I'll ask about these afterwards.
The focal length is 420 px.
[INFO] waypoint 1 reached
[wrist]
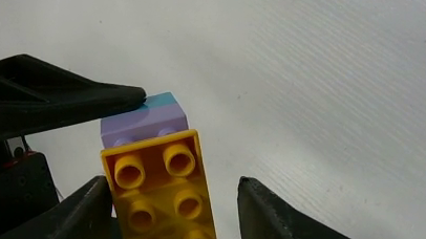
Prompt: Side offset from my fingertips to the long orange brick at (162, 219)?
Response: left: 0.4 centimetres

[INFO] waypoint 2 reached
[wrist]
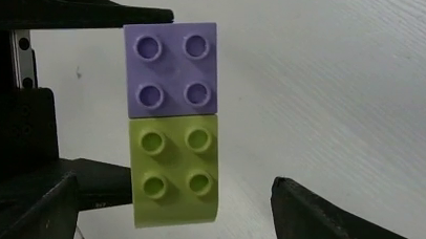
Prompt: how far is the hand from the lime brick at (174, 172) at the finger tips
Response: 0.5 centimetres

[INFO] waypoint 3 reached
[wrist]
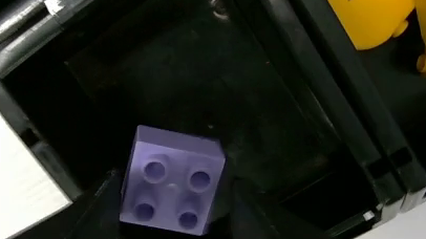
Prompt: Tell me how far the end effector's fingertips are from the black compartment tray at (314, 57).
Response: 7.1 centimetres

